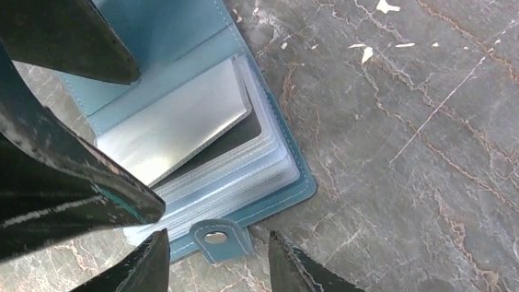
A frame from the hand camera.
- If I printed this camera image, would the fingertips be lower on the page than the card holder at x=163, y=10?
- yes
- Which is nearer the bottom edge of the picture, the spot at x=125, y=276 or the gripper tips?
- the spot at x=125, y=276
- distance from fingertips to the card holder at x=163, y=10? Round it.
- 14cm
